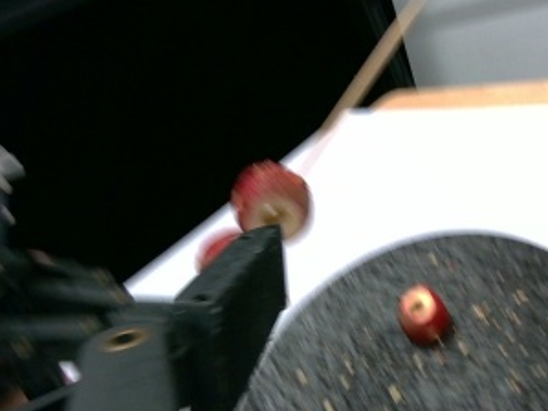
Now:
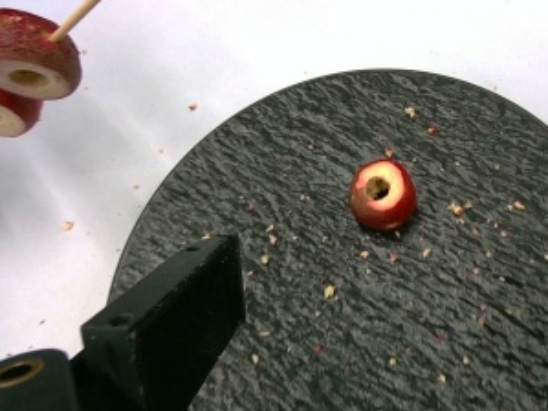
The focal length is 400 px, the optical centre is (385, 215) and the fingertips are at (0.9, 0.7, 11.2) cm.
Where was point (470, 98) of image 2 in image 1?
[471, 241]
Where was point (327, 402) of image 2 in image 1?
out of view
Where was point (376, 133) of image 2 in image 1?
[415, 282]
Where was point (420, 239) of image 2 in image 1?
[459, 343]
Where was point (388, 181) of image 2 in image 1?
[423, 303]
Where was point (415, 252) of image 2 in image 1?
[456, 353]
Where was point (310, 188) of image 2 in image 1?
[374, 327]
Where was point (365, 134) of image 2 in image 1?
[408, 284]
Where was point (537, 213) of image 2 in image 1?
[539, 301]
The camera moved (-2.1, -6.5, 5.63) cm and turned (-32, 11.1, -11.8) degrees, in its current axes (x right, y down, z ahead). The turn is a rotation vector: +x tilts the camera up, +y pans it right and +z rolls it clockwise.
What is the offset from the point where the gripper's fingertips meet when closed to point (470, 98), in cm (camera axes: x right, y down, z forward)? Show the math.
Same point in image 1: (471, 241)
Lens distortion: small
Without the rotation = (471, 241) rotated by (32, -11.1, 11.8) degrees = (413, 15)
Shift in y = 15 − 98 = -83 px
Pixels from centre = 15 − 215 = -200 px
Depth = (focal length × move down − pixels from centre × move ahead) / shift = (400 × (-6.5) − (-200) × 5.63) / (-83) = (-2600 − (-1126)) / (-83) = -1474 / (-83) = 17.8 cm
Right of the camera = (x − centre x) × depth / focal length = (470 − 385) × 17.8 / 400 = 3.8 cm
Down from the camera = (y − centre y) × depth / focal length = (98 − 215) × 17.8 / 400 = -5.2 cm
From the fingertips = (right, down, depth) − fingertips = (3.8, -5.2, 17.8) − (0.9, 0.7, 11.2) = (2.9, -5.9, 6.6) cm
Would the fingertips close on that exact spot? no
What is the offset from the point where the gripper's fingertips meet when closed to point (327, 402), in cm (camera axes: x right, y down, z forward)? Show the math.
Same point in image 1: out of view, so can't triangulate
Depth ≈ 15.1 cm
Right of the camera = (x − centre x) × depth / focal length = (327 − 385) × 15.1 / 400 = -2.2 cm
Down from the camera = (y − centre y) × depth / focal length = (402 − 215) × 15.1 / 400 = 7.1 cm
From the fingertips = (right, down, depth) − fingertips = (-2.2, 7.1, 15.1) − (0.9, 0.7, 11.2) = (-3.1, 6.4, 3.9) cm
Would the fingertips close on that exact spot? no
